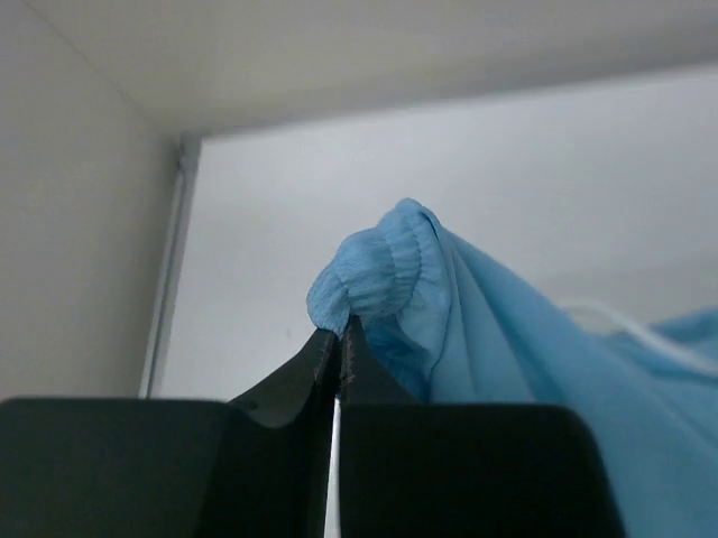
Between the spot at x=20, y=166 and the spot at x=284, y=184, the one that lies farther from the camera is the spot at x=284, y=184.
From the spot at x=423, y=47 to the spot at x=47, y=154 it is 0.415 m.
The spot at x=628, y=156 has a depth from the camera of 0.465 m.
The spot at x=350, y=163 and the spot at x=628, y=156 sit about 0.309 m from each other.
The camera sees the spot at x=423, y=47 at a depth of 0.480 m.
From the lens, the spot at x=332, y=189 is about 0.538 m away.
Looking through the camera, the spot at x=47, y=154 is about 0.454 m away.
